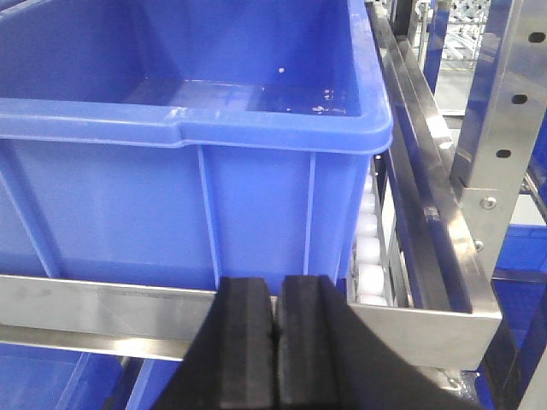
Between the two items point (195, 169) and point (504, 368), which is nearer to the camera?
point (195, 169)

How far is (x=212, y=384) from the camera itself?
0.243ft

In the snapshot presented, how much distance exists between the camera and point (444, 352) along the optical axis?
1.094ft

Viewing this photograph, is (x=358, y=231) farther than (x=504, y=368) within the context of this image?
No

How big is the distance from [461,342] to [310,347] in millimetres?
287

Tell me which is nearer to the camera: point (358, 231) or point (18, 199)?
point (18, 199)

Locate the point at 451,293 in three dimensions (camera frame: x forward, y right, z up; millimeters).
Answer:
(352, 148, -84)

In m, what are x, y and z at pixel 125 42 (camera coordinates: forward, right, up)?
(0.631, -0.215, 0.221)

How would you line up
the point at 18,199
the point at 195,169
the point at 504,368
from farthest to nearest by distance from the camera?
the point at 504,368, the point at 18,199, the point at 195,169

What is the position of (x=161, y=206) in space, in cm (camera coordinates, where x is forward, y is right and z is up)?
(28.6, -7.4, -1.0)

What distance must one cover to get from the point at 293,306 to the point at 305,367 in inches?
0.77

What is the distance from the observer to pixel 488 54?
36.5 cm

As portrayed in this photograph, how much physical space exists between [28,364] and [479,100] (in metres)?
0.916

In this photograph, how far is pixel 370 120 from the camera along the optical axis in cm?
23.6

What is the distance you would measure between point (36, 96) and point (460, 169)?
431mm

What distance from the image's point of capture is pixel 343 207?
0.276 metres

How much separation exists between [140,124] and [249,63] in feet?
1.590

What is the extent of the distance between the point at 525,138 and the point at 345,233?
200 mm

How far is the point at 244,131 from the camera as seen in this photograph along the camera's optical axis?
9.14 inches

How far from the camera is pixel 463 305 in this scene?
0.327 meters

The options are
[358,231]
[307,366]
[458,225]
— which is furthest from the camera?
[358,231]

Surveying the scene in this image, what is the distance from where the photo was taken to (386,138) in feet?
0.766

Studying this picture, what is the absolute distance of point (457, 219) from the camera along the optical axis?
1.284 feet
